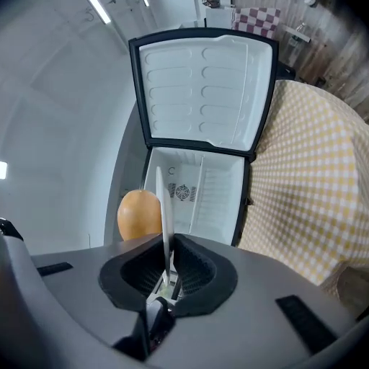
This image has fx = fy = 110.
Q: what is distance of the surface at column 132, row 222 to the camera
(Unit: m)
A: It's roughly 0.11 meters from the lens.
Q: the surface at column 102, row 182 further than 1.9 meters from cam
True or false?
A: False
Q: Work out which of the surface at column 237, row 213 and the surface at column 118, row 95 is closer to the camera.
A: the surface at column 237, row 213
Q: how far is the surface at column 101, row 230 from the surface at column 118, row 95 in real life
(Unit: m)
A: About 2.55 meters, straight-line.
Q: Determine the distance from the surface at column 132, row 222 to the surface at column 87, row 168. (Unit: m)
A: ~2.15 meters
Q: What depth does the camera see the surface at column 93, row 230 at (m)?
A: Maybe 1.34 meters.
